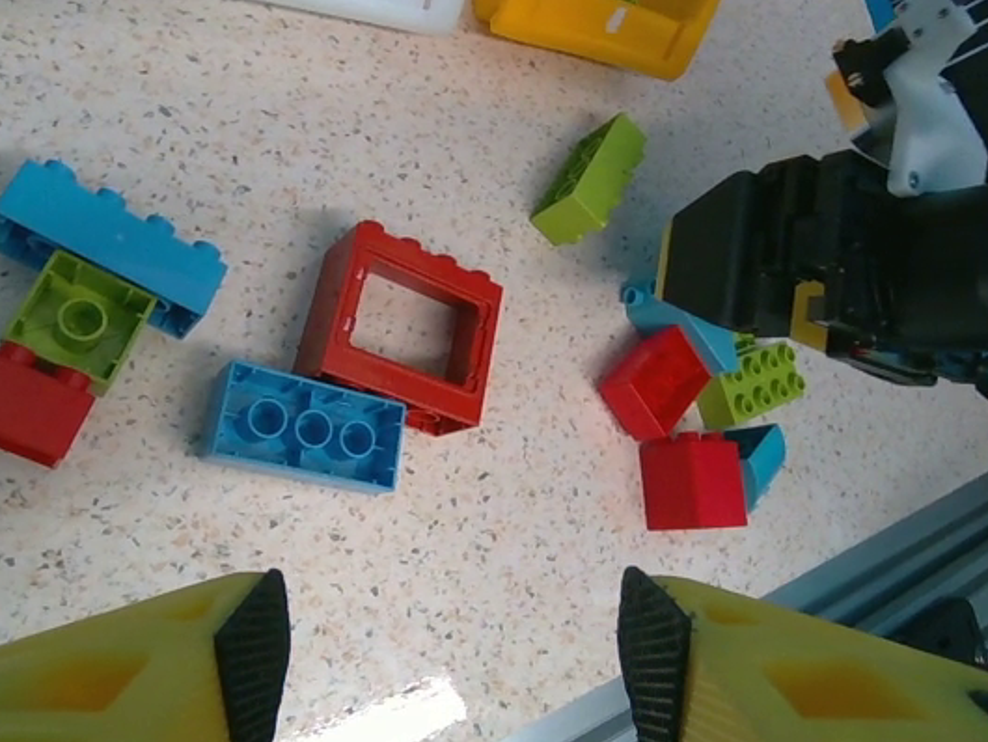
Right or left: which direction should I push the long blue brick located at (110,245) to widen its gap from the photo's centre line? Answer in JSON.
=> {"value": "left"}
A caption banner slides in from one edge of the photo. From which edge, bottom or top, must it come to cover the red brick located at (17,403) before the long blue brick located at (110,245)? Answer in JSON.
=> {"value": "bottom"}
